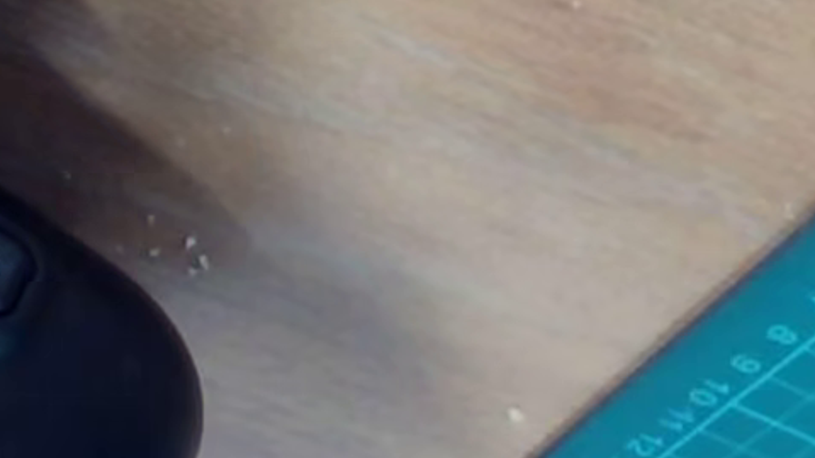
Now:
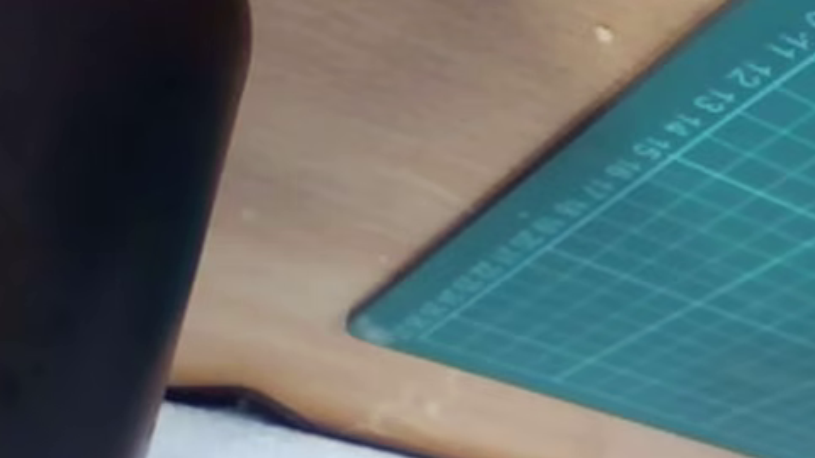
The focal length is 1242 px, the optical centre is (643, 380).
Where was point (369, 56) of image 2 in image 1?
[303, 443]
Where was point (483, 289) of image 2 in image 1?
out of view
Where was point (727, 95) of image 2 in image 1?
out of view
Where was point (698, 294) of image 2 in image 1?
out of view
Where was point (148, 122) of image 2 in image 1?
out of view
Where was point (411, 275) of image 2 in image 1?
out of view
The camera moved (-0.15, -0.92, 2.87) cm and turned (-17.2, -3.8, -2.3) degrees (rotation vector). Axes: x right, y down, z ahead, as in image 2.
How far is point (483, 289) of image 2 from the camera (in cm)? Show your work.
Same point in image 1: out of view, so can't triangulate
Estimated depth: about 43.0 cm
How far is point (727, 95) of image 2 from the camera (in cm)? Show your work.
Same point in image 1: out of view, so can't triangulate
Estimated depth: about 30.9 cm
